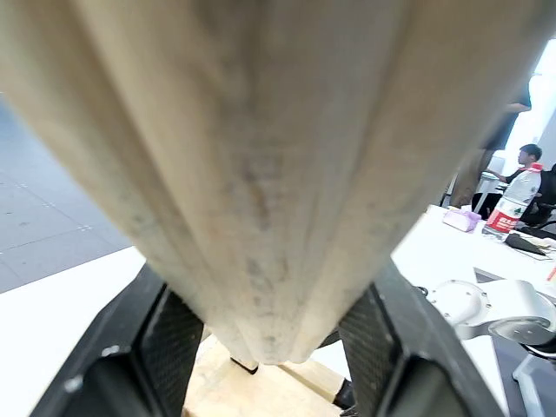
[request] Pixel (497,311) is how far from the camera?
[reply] Estimated at 0.31m.
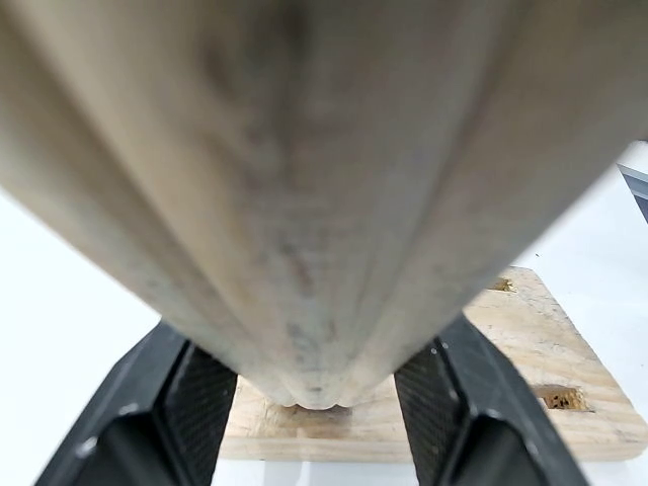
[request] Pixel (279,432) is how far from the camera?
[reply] Estimated at 0.11m.
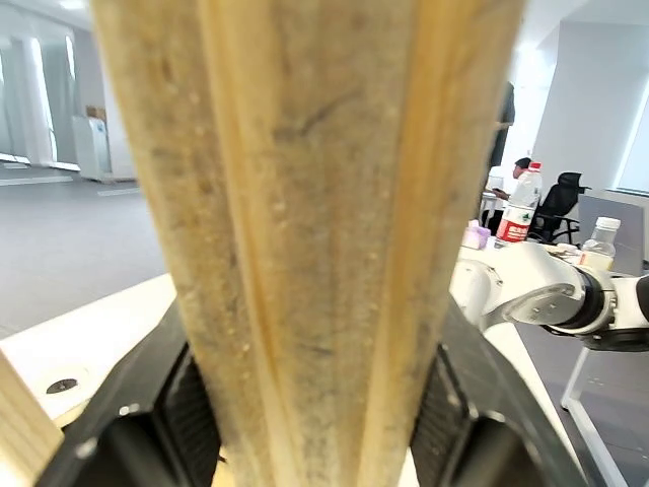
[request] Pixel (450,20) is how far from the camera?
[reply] Estimated at 0.04m.
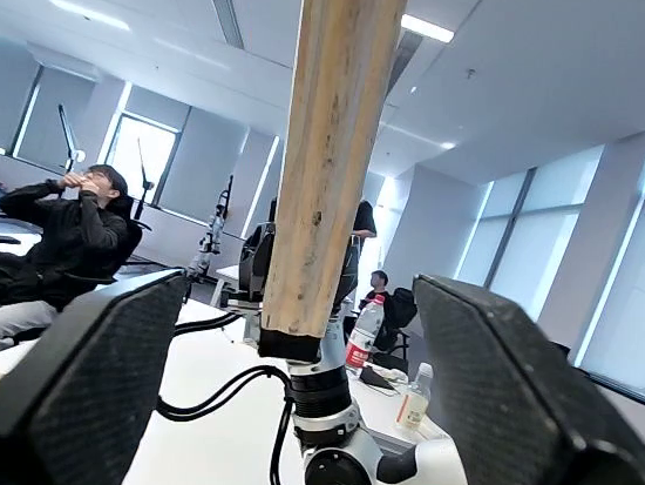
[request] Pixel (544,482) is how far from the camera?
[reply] Estimated at 0.05m.
